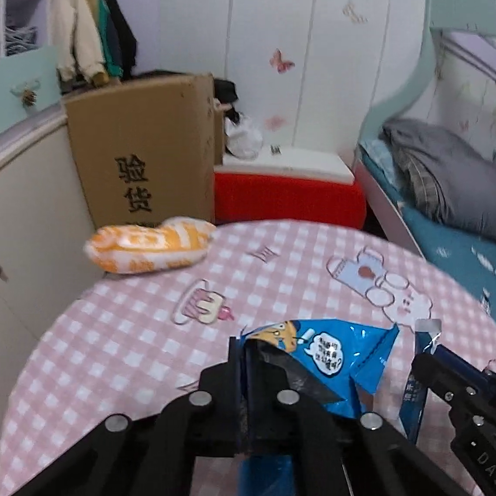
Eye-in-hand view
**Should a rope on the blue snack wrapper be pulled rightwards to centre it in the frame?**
no

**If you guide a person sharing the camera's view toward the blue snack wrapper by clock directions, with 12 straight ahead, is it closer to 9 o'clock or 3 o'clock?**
3 o'clock

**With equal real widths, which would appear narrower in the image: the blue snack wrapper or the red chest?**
the red chest

